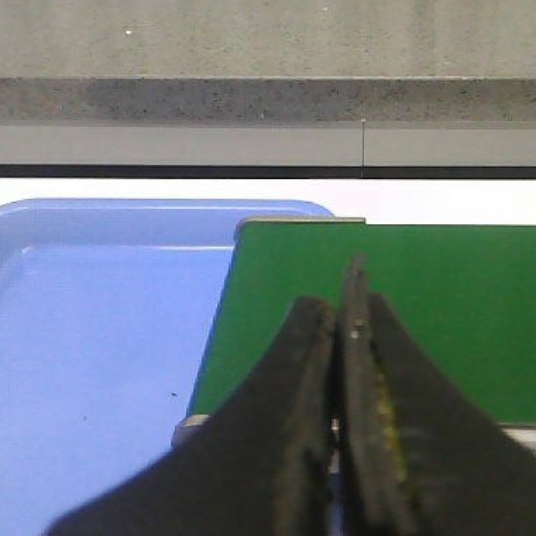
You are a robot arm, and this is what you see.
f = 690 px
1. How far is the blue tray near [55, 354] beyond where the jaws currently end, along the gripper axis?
about 25.9 centimeters
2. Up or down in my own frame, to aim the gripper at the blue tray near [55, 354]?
down
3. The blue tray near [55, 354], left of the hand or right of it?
left
